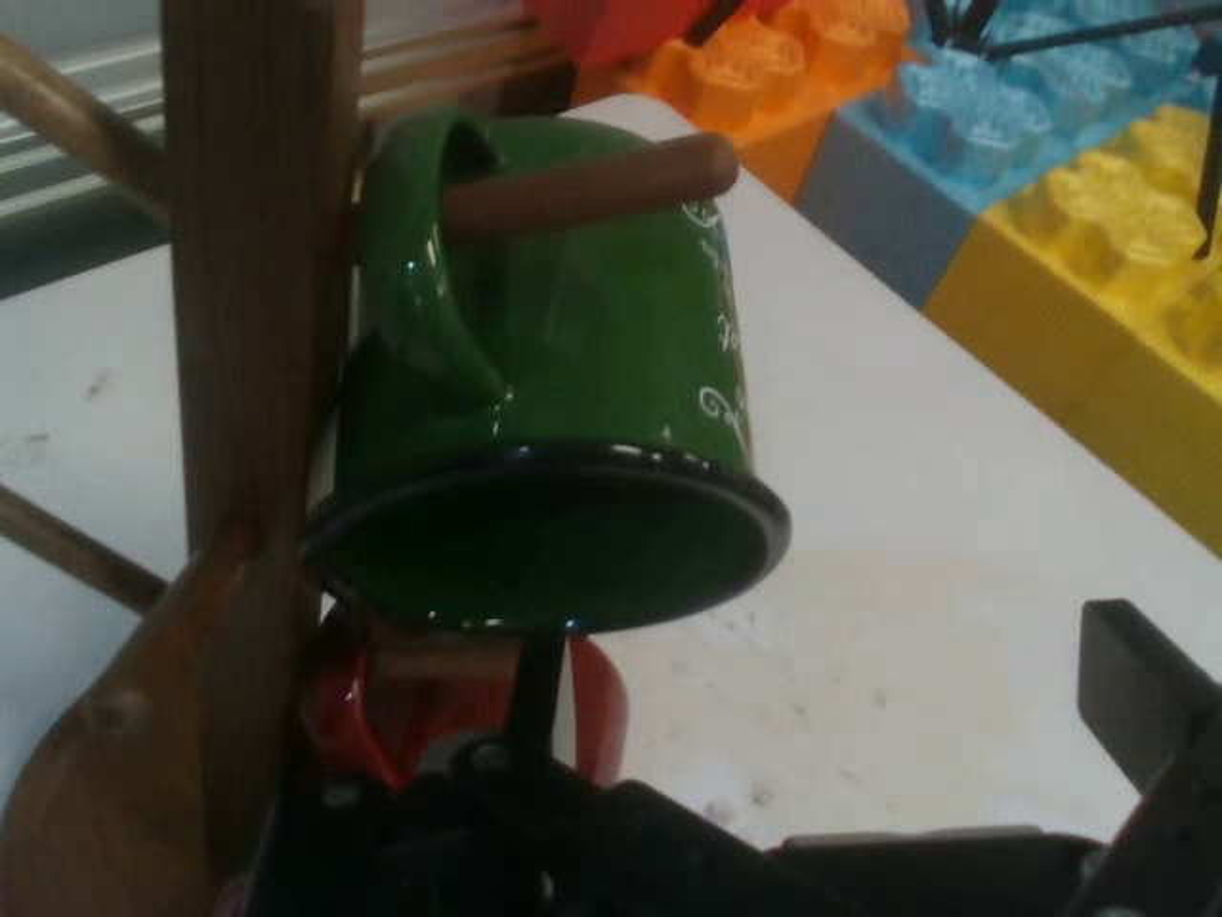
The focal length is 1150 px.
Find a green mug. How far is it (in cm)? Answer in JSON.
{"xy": [545, 438], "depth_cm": 18.1}
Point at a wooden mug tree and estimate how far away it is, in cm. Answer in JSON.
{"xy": [138, 803], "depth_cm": 35.7}
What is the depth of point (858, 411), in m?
0.576
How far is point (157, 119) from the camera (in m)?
0.625
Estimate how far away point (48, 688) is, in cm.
39.1
